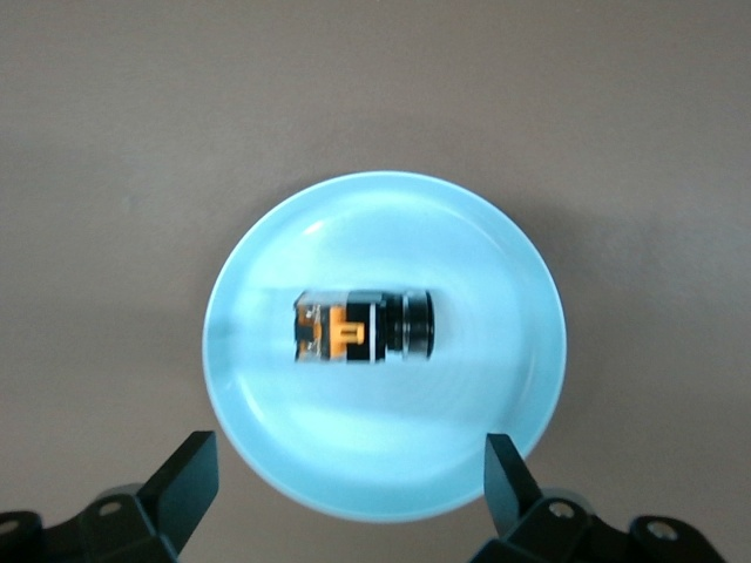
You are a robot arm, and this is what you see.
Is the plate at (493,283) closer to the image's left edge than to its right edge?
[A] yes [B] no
B
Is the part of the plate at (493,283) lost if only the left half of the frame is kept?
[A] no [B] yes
B
